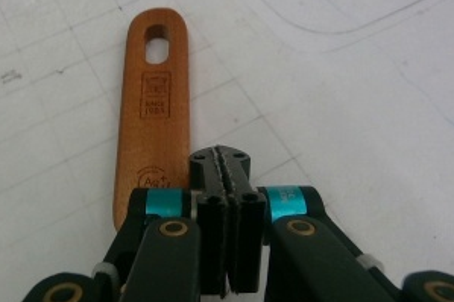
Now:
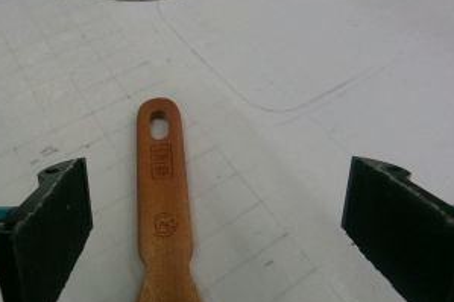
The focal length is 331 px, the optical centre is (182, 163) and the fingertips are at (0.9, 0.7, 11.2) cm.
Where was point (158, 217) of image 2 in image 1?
[144, 173]
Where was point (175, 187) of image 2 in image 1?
[171, 131]
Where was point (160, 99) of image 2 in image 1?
[160, 9]
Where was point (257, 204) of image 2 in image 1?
[287, 161]
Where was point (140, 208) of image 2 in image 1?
[120, 159]
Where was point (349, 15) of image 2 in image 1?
out of view
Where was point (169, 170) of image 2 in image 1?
[165, 107]
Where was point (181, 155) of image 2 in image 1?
[184, 87]
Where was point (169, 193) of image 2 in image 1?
[162, 139]
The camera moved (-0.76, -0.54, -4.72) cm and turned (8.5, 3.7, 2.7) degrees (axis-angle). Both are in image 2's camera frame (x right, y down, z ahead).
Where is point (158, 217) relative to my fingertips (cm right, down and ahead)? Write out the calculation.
Same point in image 1: (144, 173)
Lens distortion: small
Corrected for the turn = (144, 173) rotated by (-8.5, -3.7, -2.7) degrees = (123, 225)
Shift in x = 123 - 158 = -35 px
Pixels from centre = 123 - 182 = -59 px
Depth = (focal length * move right - pixels from centre * move ahead) / shift = (331 * (-0.76) - (-59) * (-4.72)) / (-35) = (-251.56 - 278.48) / (-35) = -530.04 / (-35) = 15.1 cm
Right of the camera = (x - centre x) * depth / focal length = (158 - 182) * 15.1 / 331 = -1.1 cm
Down from the camera = (y - centre y) * depth / focal length = (217 - 163) * 15.1 / 331 = 2.5 cm
From the fingertips = (right, down, depth) - fingertips = (-1.1, 2.5, 15.1) - (0.9, 0.7, 11.2) = (-2.0, 1.8, 3.9) cm
Between the fingers? no
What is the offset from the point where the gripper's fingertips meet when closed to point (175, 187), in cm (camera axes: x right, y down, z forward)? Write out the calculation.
Same point in image 1: (171, 131)
Lens distortion: small
Corrected for the turn = (171, 131) rotated by (-8.5, -3.7, -2.7) degrees = (149, 181)
Shift in x = 149 - 175 = -26 px
Pixels from centre = 149 - 182 = -33 px
Depth = (focal length * move right - pixels from centre * move ahead) / shift = (331 * (-0.76) - (-33) * (-4.72)) / (-26) = (-251.56 - 155.76) / (-26) = -407.32 / (-26) = 15.7 cm
Right of the camera = (x - centre x) * depth / focal length = (175 - 182) * 15.7 / 331 = -0.3 cm
Down from the camera = (y - centre y) * depth / focal length = (187 - 163) * 15.7 / 331 = 1.1 cm
From the fingertips = (right, down, depth) - fingertips = (-0.3, 1.1, 15.7) - (0.9, 0.7, 11.2) = (-1.2, 0.4, 4.5) cm
Between the fingers? no
